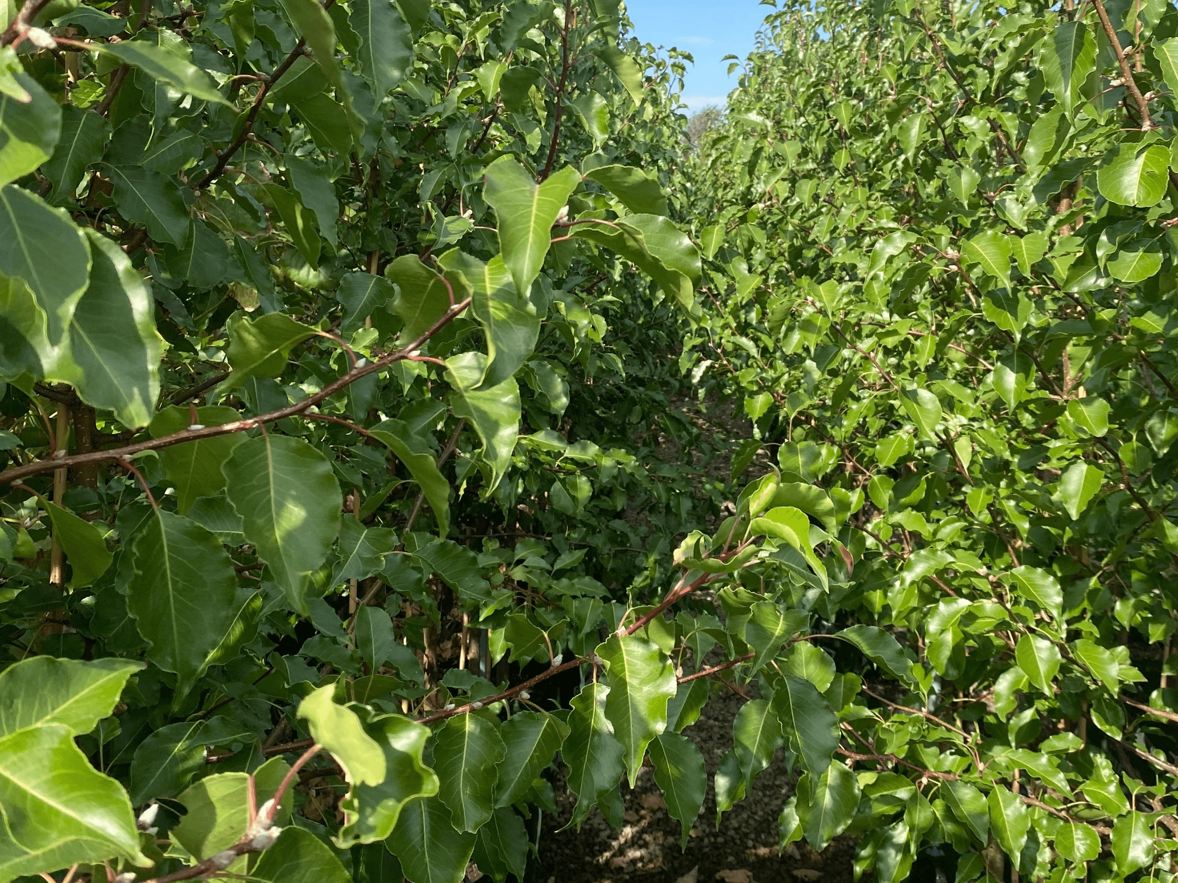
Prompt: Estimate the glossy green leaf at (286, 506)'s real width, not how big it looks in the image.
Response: 1.9 inches

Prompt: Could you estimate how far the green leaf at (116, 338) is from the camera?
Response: 18.7 inches

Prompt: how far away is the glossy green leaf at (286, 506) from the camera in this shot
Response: 21.1 inches

